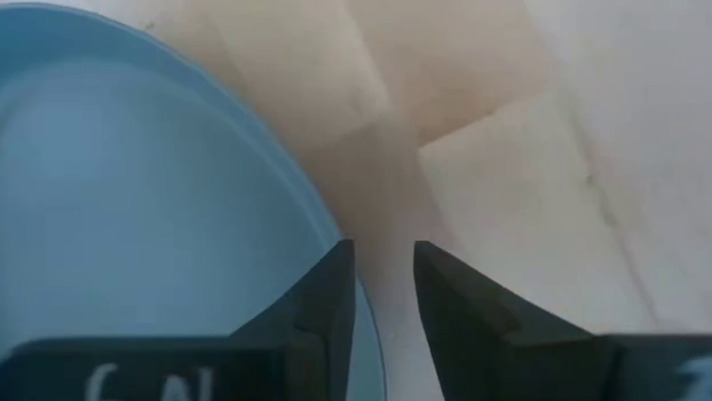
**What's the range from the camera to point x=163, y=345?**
34 mm

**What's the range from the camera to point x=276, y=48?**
134 mm

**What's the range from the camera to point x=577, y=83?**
110 mm

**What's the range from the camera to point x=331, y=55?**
129 mm

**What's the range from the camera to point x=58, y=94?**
158 mm

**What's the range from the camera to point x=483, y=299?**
70 mm

